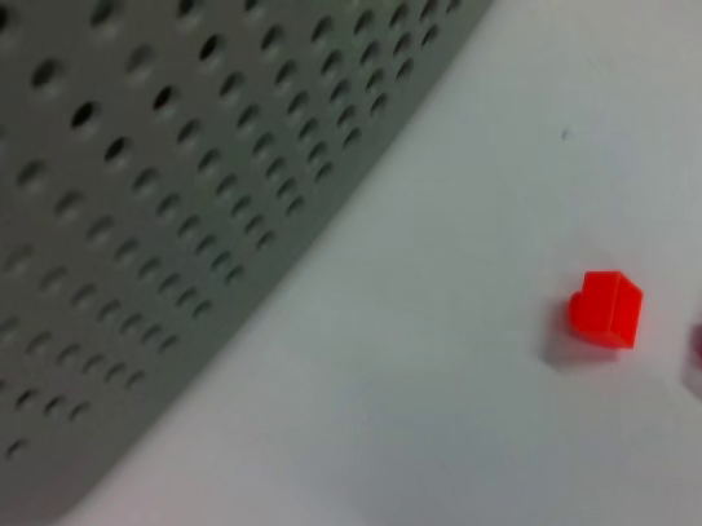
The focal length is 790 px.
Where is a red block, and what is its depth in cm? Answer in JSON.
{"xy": [604, 313], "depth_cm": 19.2}
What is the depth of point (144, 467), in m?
0.203
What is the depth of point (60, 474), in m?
0.164
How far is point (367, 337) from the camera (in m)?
0.209
